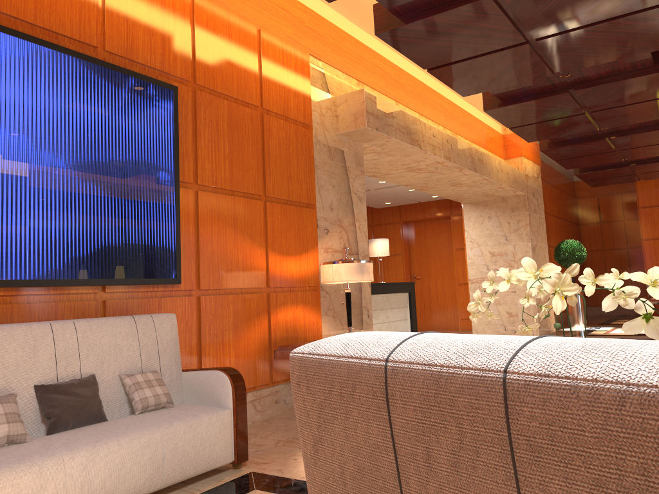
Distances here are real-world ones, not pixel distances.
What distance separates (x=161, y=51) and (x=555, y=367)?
4235mm

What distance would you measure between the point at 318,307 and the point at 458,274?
8246 mm

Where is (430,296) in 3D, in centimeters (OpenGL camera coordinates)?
(245, -177, -1386)

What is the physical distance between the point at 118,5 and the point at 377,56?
3887 millimetres

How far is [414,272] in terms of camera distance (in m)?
14.1

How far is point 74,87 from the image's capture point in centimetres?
351

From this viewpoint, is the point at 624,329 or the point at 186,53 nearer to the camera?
the point at 624,329

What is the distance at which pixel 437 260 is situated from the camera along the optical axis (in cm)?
1382

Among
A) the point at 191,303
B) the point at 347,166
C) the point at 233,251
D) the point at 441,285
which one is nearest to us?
the point at 191,303

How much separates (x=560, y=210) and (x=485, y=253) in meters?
4.68

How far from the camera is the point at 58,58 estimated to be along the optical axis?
3.44 meters

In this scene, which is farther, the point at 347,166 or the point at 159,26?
the point at 347,166

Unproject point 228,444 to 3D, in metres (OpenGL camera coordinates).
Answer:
(-0.59, -1.28, -3.32)

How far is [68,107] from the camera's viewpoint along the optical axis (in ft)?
11.4

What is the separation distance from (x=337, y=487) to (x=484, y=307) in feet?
4.90

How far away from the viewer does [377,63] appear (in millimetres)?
7138

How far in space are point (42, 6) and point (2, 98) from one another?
0.70 meters

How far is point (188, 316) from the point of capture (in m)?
4.13

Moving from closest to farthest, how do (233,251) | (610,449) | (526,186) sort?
(610,449) < (233,251) < (526,186)

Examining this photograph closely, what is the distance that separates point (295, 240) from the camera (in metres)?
5.30

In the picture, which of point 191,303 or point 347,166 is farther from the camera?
point 347,166

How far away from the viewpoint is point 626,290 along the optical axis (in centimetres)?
201

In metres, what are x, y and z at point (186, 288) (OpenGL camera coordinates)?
(-1.04, -0.47, -4.14)
